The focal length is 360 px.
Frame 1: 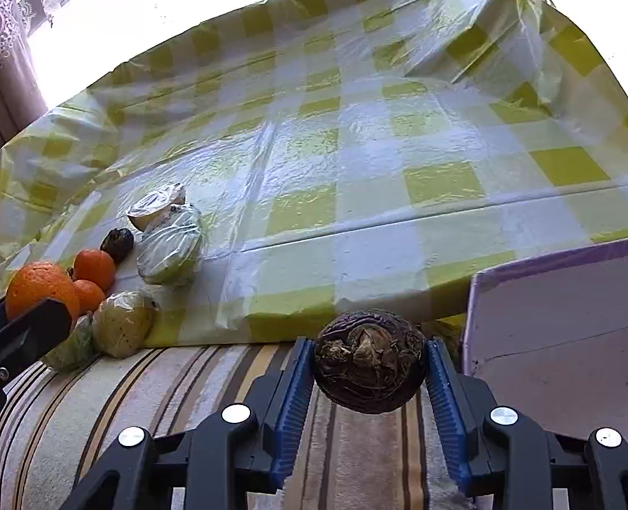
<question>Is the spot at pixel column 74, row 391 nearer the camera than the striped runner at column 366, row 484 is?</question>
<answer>No.</answer>
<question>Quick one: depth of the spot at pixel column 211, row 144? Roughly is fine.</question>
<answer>18 inches.</answer>
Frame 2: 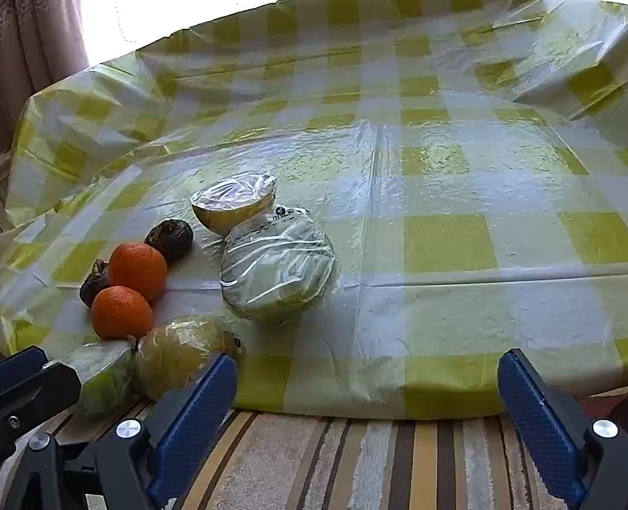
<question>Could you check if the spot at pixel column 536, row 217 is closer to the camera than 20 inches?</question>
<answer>Yes.</answer>
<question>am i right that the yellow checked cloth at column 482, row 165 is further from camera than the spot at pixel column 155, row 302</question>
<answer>Yes.</answer>
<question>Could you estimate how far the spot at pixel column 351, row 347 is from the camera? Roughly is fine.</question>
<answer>7 inches.</answer>
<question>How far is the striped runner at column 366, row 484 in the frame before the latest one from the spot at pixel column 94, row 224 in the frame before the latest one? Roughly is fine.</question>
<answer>18 inches.</answer>
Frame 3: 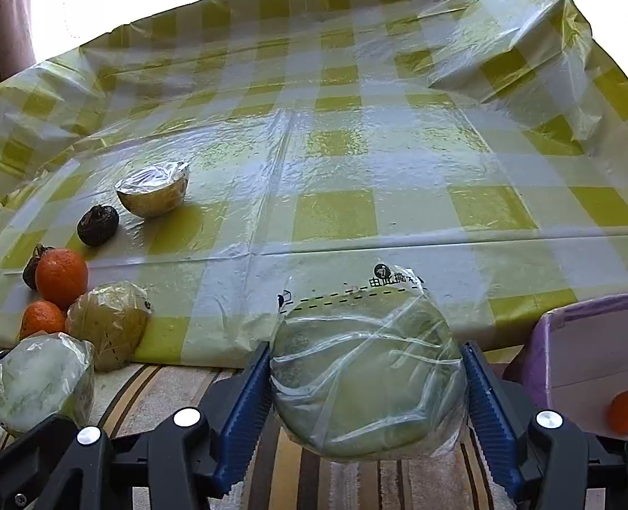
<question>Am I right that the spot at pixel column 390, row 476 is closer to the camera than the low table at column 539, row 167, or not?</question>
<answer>Yes.</answer>
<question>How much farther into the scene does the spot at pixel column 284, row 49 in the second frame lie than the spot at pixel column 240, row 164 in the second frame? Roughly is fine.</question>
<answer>8 inches.</answer>
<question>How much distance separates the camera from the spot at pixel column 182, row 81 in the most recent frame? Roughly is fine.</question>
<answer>22 inches.</answer>
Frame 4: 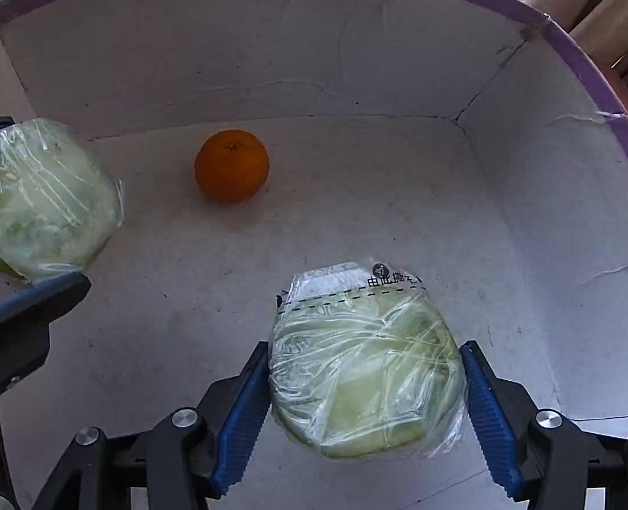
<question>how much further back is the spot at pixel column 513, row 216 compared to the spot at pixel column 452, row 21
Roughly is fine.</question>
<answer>2 inches.</answer>
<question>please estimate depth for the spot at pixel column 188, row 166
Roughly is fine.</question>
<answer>7 inches.</answer>
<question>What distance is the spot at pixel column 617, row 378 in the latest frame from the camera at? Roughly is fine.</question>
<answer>5 inches.</answer>
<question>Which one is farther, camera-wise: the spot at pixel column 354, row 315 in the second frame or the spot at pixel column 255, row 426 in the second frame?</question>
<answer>The spot at pixel column 354, row 315 in the second frame.</answer>
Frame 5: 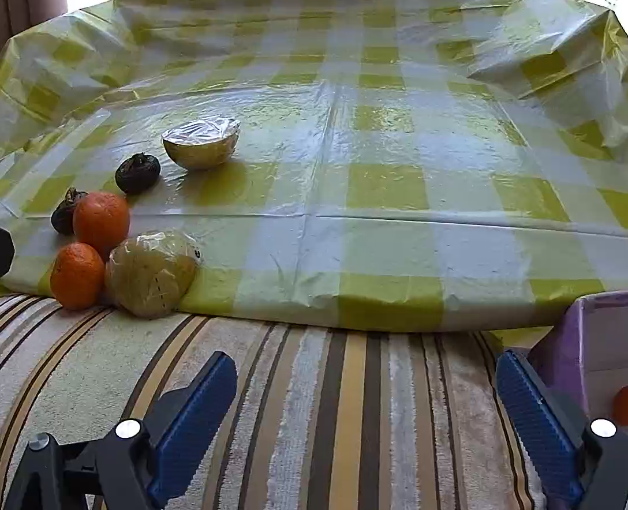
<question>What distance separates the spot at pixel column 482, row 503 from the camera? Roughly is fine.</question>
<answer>4 inches.</answer>
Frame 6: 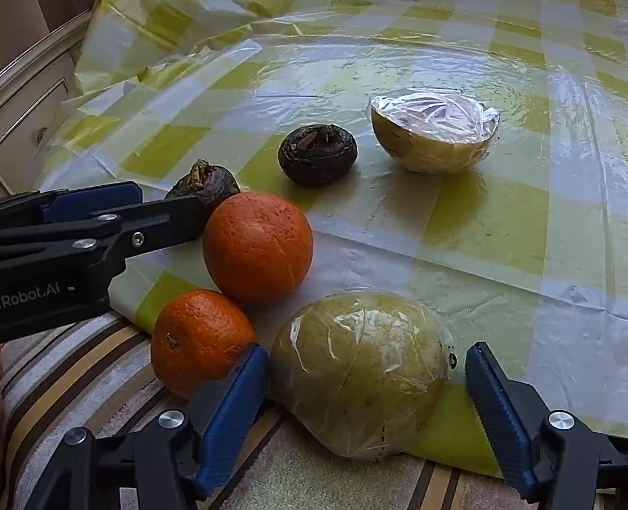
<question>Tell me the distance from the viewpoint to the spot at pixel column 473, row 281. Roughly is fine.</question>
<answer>5 inches.</answer>
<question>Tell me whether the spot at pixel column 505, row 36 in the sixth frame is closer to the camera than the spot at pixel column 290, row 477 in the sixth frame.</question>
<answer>No.</answer>
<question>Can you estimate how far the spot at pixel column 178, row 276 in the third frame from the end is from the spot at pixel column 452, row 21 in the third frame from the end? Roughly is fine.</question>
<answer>8 inches.</answer>
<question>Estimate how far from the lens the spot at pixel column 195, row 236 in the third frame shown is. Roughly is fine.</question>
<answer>10 inches.</answer>
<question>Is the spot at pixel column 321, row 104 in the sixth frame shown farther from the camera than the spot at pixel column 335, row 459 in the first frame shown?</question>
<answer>Yes.</answer>
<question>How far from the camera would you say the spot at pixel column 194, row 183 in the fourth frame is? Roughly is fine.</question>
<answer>7 inches.</answer>
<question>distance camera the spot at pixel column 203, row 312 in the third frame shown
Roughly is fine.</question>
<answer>8 inches.</answer>
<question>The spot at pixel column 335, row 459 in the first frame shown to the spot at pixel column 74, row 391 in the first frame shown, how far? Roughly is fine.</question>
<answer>7 inches.</answer>
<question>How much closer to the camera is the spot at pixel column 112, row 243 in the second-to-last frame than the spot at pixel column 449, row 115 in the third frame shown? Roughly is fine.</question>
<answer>6 inches.</answer>
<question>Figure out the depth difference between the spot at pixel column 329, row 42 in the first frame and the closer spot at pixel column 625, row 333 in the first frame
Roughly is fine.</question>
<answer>13 inches.</answer>
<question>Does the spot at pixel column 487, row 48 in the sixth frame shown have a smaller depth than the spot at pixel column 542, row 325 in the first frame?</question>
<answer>No.</answer>
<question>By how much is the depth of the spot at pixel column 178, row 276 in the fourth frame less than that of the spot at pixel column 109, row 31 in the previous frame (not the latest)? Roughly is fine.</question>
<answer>13 inches.</answer>
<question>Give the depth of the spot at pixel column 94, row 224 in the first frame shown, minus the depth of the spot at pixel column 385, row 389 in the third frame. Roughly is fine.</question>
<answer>13 inches.</answer>
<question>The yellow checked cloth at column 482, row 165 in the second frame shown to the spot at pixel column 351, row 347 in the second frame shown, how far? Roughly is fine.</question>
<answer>8 inches.</answer>
